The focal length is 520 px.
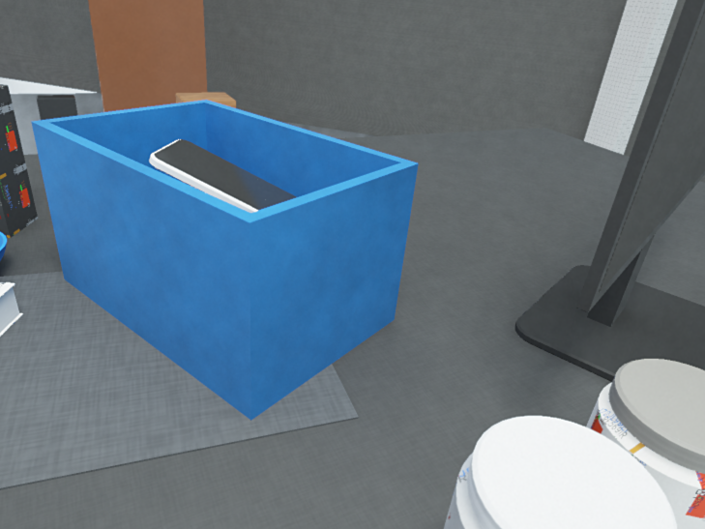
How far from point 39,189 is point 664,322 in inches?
33.75

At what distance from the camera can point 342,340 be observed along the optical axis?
478 millimetres

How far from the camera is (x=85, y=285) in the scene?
530mm

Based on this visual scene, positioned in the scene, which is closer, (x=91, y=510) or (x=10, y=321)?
(x=91, y=510)

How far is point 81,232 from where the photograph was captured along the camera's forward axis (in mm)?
492

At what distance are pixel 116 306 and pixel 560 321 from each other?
1.494 feet

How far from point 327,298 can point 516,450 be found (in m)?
0.226

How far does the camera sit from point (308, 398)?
43.4cm

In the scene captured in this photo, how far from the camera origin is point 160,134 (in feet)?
1.902

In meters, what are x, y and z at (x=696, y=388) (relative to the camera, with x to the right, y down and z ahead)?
(0.196, 0.071, 0.300)

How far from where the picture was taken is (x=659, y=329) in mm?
566

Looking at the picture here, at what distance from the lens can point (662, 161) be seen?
0.338m

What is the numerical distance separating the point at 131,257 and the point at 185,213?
10.8cm

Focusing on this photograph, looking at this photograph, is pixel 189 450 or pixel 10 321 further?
pixel 10 321

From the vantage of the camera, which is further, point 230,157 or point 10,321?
point 230,157

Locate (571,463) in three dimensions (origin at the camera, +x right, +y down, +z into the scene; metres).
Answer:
(0.096, 0.088, 0.230)

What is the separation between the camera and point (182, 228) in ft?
1.242
